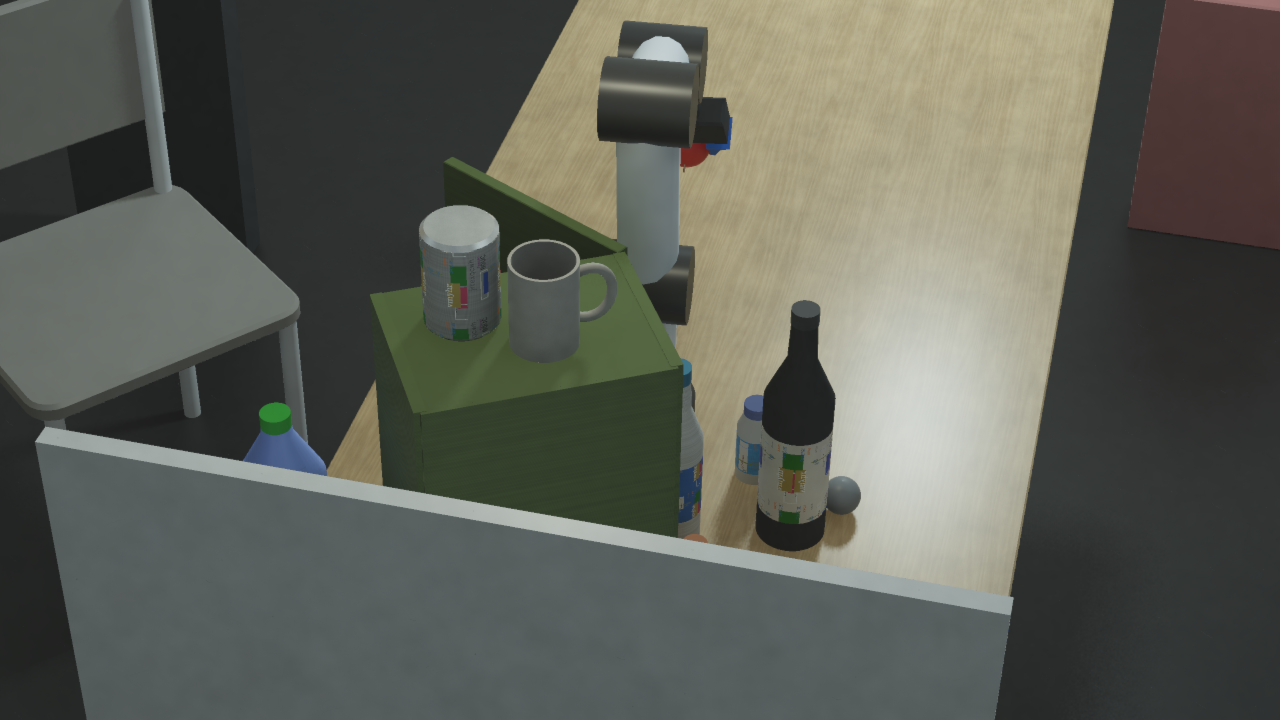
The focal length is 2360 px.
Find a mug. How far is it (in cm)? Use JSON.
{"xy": [550, 299], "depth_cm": 215.9}
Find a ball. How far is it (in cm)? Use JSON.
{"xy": [843, 495], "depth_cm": 259.0}
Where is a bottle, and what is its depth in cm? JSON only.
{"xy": [796, 441], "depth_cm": 247.4}
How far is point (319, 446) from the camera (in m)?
3.96
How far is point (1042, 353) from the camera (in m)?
2.85
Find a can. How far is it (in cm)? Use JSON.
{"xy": [460, 272], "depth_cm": 217.3}
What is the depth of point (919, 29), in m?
3.46
